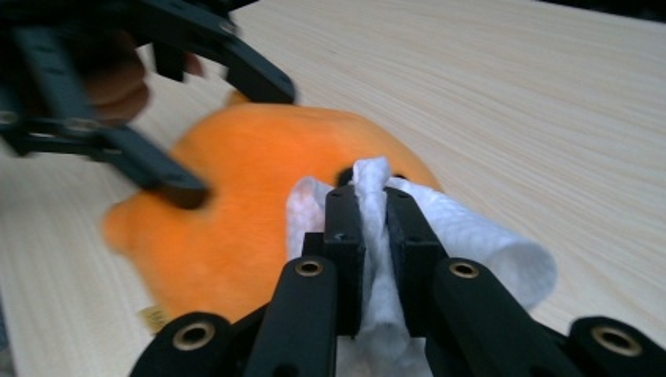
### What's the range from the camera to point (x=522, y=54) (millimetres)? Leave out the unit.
346

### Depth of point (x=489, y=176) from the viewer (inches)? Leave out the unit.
9.3

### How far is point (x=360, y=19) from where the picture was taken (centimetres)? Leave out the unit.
44.4

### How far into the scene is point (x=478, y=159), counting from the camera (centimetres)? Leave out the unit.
24.8

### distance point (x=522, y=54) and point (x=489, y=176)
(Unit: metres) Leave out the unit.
0.190

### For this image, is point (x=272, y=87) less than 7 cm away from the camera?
No.

